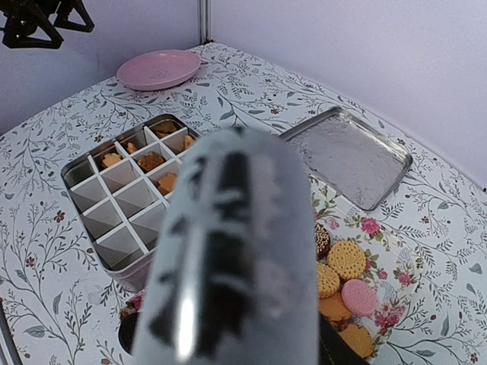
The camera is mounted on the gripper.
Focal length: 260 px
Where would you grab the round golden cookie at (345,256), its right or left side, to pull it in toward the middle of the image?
Left

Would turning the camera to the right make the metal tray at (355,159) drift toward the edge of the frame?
No

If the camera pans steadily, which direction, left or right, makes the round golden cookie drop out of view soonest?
Left

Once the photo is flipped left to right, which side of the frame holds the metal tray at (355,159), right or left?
Left

